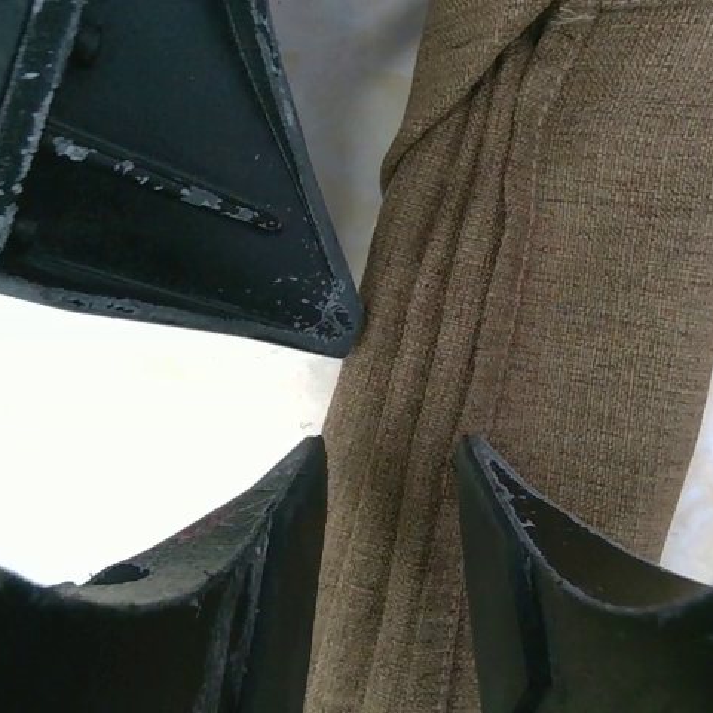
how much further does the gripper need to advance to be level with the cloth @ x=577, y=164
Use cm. 5.3 centimetres.
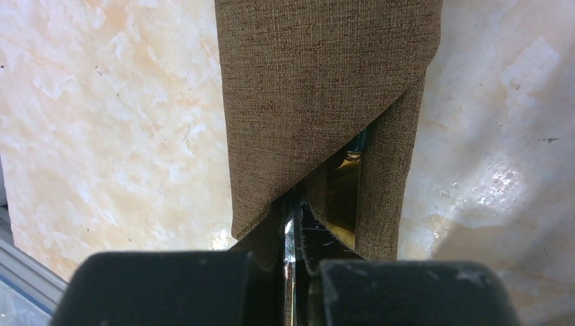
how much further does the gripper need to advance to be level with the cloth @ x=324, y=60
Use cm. 2.0 centimetres.
